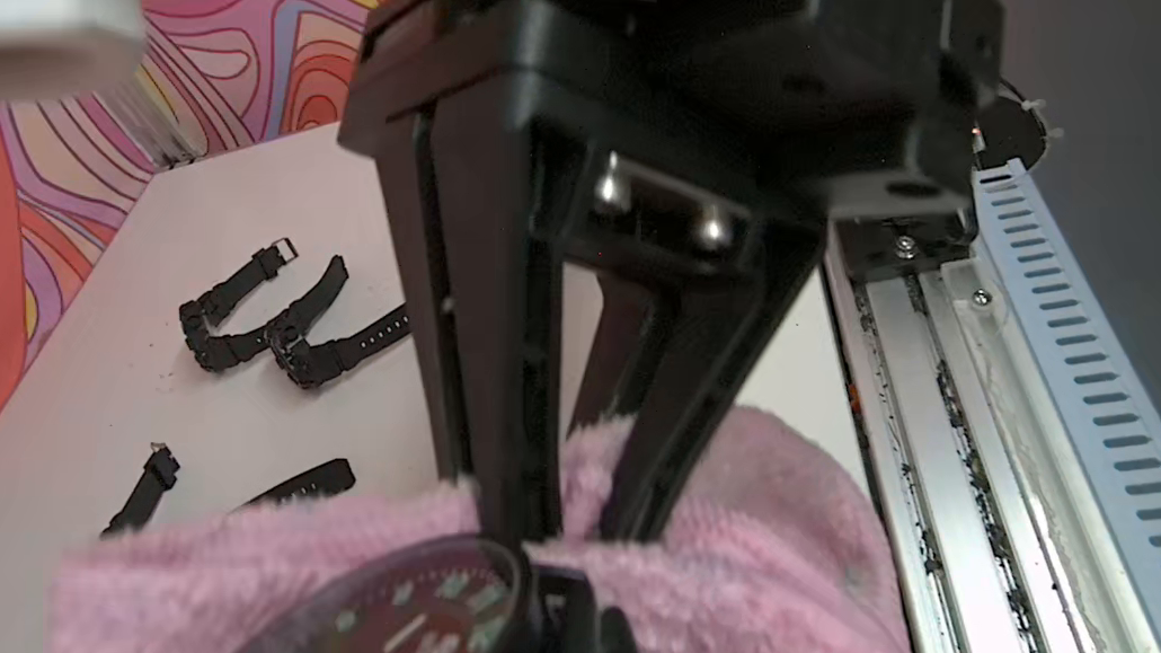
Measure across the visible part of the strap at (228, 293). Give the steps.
True size ≈ 11.3 cm
Edges: (183, 325), (294, 247)
Size in the image = √((294 - 183)² + (325 - 247)²) = 136 px
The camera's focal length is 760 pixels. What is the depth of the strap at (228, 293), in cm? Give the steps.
Depth = focal length × true size / size in the image = 760 × 11.3 / 136 = 63.1 cm
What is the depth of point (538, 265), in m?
0.104
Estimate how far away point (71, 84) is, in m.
0.094
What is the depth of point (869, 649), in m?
0.107
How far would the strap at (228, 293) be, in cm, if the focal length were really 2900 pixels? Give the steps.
Depth = focal length × true size / size in the image = 2900 × 11.3 / 136 = 241.0 cm
